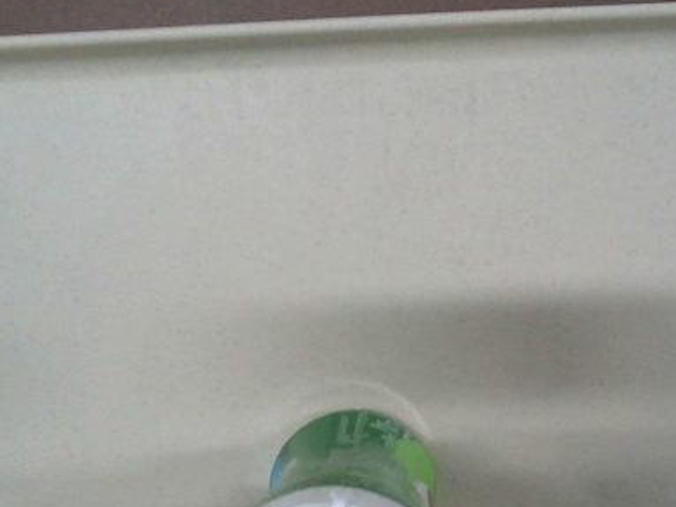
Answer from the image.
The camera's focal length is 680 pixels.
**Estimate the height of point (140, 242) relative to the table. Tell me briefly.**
Measured up from the table, point (140, 242) is at 0mm.

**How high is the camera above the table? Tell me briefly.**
The lens's height over the table is 204mm.

